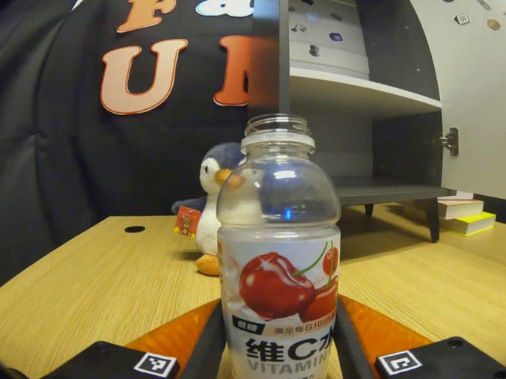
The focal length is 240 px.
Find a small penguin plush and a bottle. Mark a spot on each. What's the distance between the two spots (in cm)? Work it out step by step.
Small penguin plush: pixel (222, 160), depth ~ 34.9 cm
Bottle: pixel (279, 205), depth ~ 10.4 cm
Difference in the image plane ~ 10.1 cm
Depth difference = 34.9 - 10.4 = 24.5 cm
Total distance = sqrt(difference in the image plane**2 + depth difference**2) = sqrt(10.1**2 + 24.5**2) = 26.5 cm
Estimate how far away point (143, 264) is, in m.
0.35
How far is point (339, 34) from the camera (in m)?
0.59
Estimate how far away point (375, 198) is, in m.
0.36
